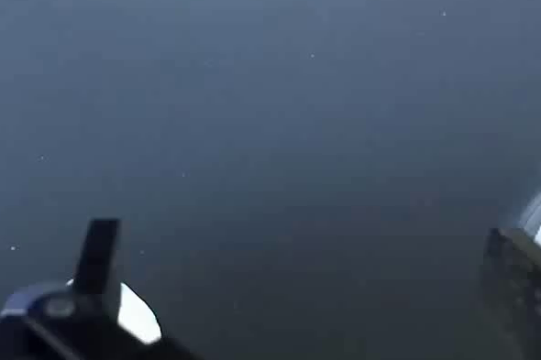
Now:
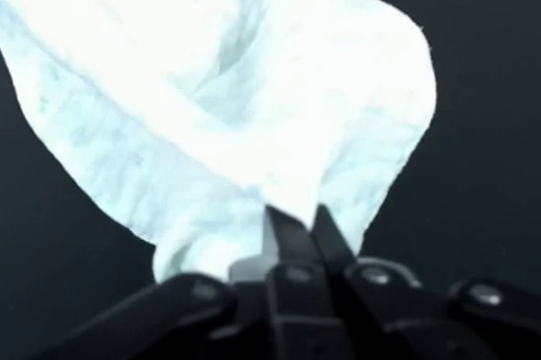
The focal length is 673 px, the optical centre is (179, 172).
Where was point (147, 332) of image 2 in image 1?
on the gripper
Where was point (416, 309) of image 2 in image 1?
on the gripper
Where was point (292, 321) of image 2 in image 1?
on the gripper
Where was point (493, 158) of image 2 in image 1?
out of view
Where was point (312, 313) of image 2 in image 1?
on the gripper
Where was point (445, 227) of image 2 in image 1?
out of view
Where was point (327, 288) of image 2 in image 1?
on the gripper
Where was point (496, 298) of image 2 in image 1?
on the gripper
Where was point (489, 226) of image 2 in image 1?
out of view
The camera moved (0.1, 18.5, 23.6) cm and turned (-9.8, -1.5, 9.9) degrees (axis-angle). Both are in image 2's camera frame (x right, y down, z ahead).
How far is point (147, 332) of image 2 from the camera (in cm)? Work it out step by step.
Same point in image 1: it moves with the camera, so can't triangulate
Depth ≈ 10.6 cm
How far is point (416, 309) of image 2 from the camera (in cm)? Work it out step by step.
Same point in image 1: it moves with the camera, so can't triangulate
Depth ≈ 11.5 cm
